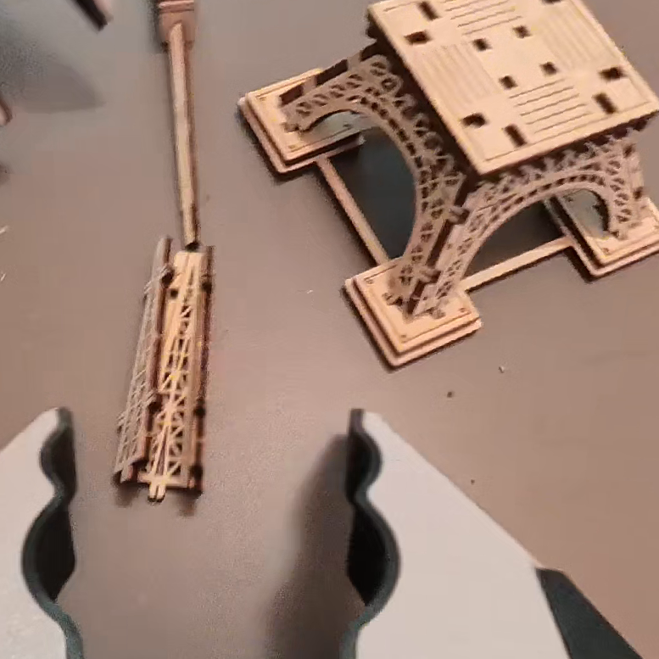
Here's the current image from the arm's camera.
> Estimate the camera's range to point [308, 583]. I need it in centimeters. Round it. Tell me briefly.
The camera is separated from point [308, 583] by 14 cm.
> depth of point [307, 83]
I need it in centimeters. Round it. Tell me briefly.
The depth of point [307, 83] is 19 cm.
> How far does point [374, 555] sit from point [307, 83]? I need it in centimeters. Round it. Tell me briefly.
As the crow flies, point [307, 83] to point [374, 555] is 13 cm.
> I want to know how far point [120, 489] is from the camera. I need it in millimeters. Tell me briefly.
The estimated depth of point [120, 489] from the camera is 143 mm.
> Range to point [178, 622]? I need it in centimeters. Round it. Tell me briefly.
The distance between the lens and point [178, 622] is 13 cm.
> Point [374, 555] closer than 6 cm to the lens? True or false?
false
